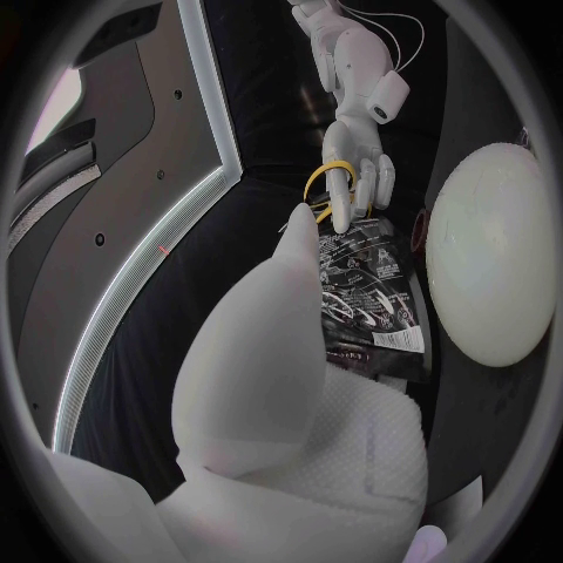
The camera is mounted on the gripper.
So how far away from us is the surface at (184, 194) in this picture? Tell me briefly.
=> Estimated at 105.3 centimetres.
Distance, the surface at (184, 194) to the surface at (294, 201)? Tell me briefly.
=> Approximately 86.8 centimetres.
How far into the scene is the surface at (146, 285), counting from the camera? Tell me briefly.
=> Depth: 92.5 centimetres.
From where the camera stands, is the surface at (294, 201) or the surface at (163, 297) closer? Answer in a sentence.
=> The closer one is the surface at (163, 297).
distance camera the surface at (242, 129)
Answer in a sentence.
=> It's about 114.0 centimetres away.
